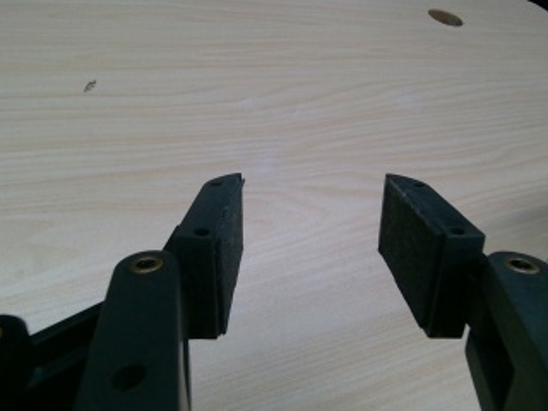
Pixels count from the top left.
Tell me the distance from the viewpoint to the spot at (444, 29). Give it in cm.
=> 46.2 centimetres.
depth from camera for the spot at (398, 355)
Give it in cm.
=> 18.5 centimetres.
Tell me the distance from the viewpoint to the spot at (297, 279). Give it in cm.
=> 20.3 centimetres.
